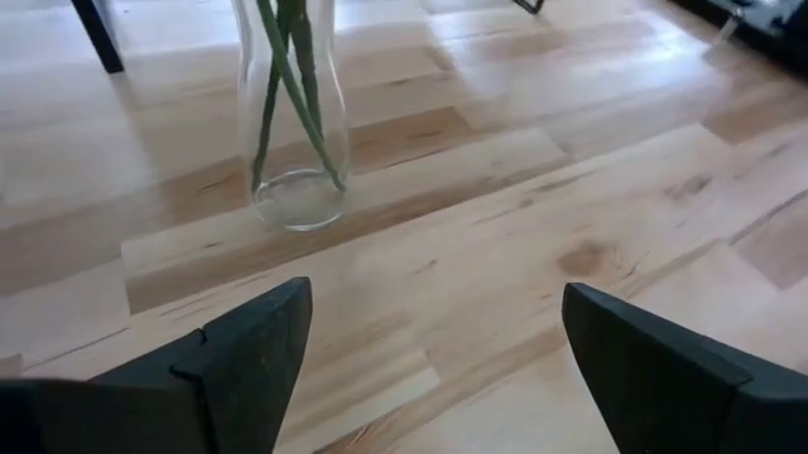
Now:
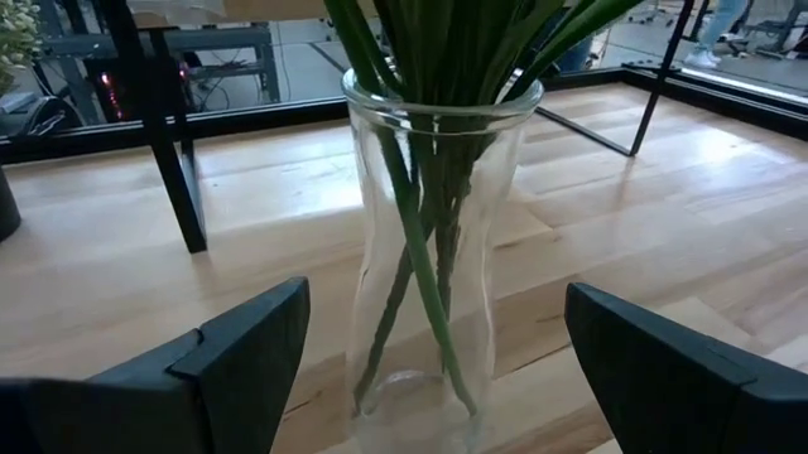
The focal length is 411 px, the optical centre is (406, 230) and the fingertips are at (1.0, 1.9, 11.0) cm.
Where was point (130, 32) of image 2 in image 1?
out of view
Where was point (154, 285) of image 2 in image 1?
[76, 98]
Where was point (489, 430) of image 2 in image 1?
[355, 202]
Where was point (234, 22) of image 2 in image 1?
out of view
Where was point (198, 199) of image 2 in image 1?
[109, 23]
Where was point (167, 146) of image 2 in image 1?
out of view
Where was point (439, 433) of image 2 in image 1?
[318, 204]
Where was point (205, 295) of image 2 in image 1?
[127, 108]
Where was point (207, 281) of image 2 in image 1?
[128, 97]
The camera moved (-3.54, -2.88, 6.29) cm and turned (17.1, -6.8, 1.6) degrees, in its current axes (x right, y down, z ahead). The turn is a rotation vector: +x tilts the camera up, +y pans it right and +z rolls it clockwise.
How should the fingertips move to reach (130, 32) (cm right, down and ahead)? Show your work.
Same point in image 1: out of view, so can't triangulate
Depth by eye: about 19.1 cm
Right of the camera: about -13.0 cm
Down from the camera: about -9.4 cm
Offset = (right, down, depth) - fingertips = (-13.0, -9.4, 19.1) - (1.0, 1.9, 11.0) = (-14.0, -11.3, 8.1) cm
Would the fingertips close on that exact spot? no
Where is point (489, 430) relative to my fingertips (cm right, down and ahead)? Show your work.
Same point in image 1: (355, 202)
Lens distortion: small
Corrected for the turn = (355, 202) rotated by (-17.1, 6.8, -1.6) degrees = (405, 327)
Disparity in y = 327 - 430 = -103 px
Pixels from centre = 327 - 230 = 97 px
Depth = (focal length * move down - pixels from centre * move ahead) / disparity = (411 * (-2.88) - 97 * 6.29) / (-103) = (-1183.68 - 610.13) / (-103) = -1793.81 / (-103) = 17.4 cm
Right of the camera = (x - centre x) * depth / focal length = (489 - 406) * 17.4 / 411 = 3.5 cm
Down from the camera = (y - centre y) * depth / focal length = (430 - 230) * 17.4 / 411 = 8.5 cm
Offset = (right, down, depth) - fingertips = (3.5, 8.5, 17.4) - (1.0, 1.9, 11.0) = (2.5, 6.6, 6.4) cm
Would the fingertips close on that exact spot? no
